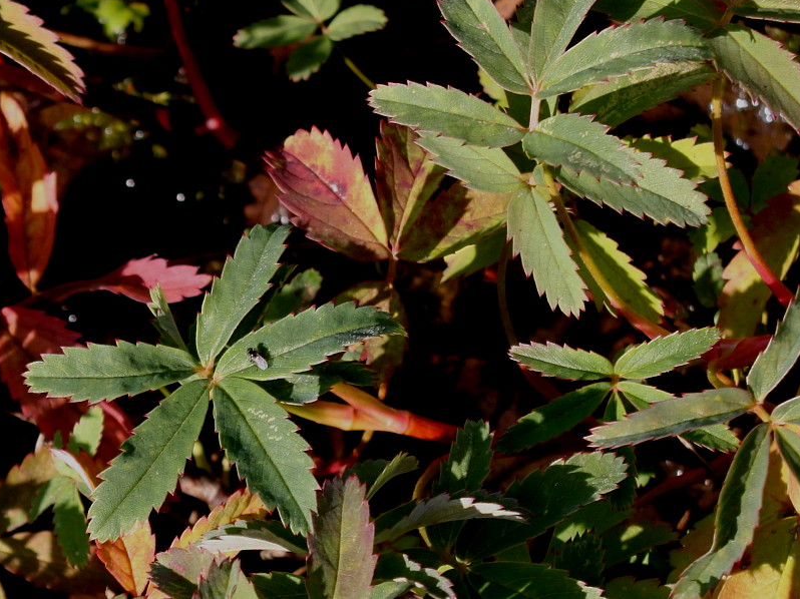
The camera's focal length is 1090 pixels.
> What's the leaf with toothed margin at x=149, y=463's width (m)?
I'd put it at 0.014 meters.
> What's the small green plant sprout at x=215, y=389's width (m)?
I'd put it at 0.073 meters.
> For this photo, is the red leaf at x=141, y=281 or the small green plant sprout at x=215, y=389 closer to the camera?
The small green plant sprout is nearer the lens.
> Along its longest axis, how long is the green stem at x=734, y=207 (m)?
I'd put the green stem at x=734, y=207 at 0.058 meters.
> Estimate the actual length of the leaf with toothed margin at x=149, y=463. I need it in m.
Around 0.041 meters, longest side.
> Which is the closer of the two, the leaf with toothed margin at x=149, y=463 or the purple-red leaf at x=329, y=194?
The closer one is the leaf with toothed margin.
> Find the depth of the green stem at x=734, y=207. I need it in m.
About 0.269 meters from the camera.
